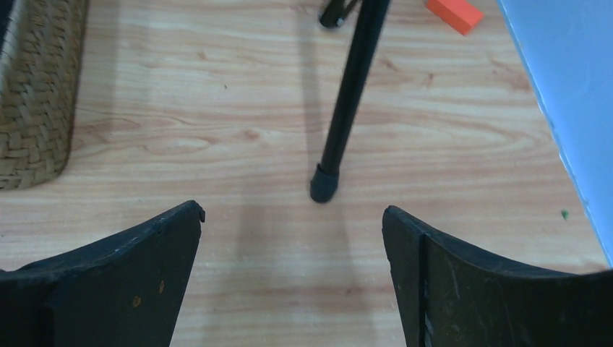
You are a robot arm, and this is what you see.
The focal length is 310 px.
Query: What's the approach-axis offset to the woven basket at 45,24 from the fingertips? Roughly is fine. Spell it out.
Result: Eleven centimetres.
Query: How should I move, left or right, to get my gripper in line with the woven basket?
Result: Left.
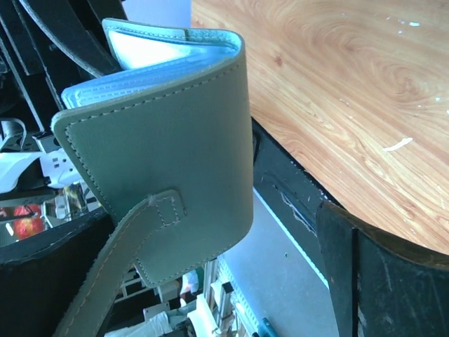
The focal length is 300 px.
Query: How should I move, left or right, to get my gripper in line with the card holder at 153,130?
Result: Left.
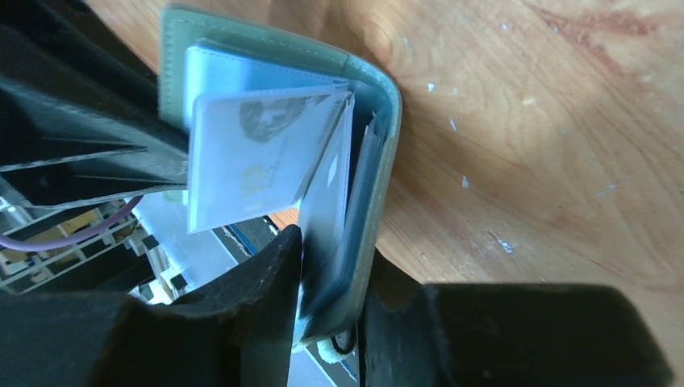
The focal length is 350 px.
Query: How should I move, left or right, to get my gripper in line with the card holder at 191,26?
Result: Left.
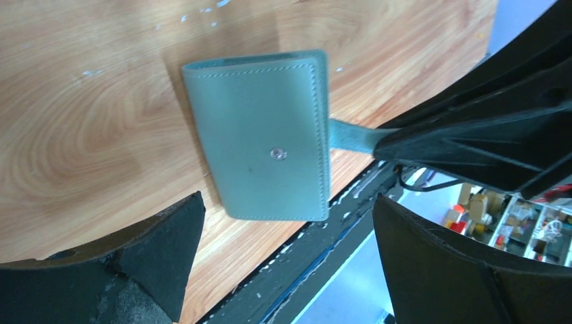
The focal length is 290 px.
Query: How should I move, left or right, to get my gripper in line with the wallet?
Result: Left.
